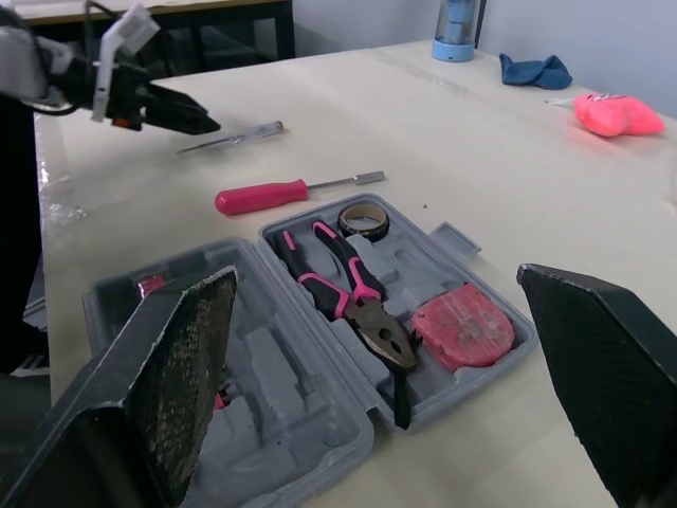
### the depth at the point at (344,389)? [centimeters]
23.2 cm

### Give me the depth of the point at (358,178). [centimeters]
41.8 cm

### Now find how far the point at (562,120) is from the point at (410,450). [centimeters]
51.1 cm

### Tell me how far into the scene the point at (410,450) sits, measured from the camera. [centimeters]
21.7 cm

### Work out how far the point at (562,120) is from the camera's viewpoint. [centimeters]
55.3 cm

